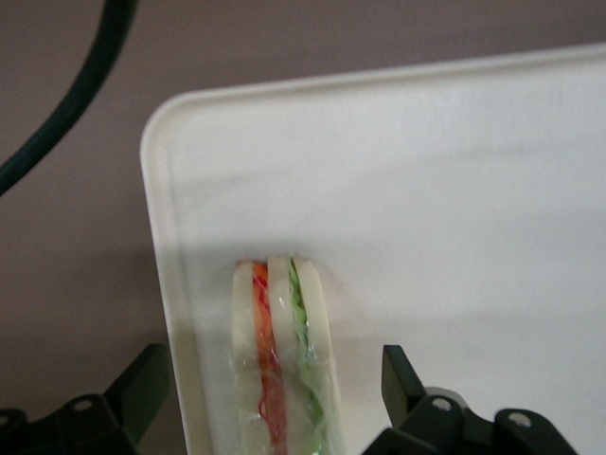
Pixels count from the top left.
For the tool to point directly at the sandwich seen at (282, 365), does it move up or down in the camera picture? Answer in a sentence.
Answer:
It's down.
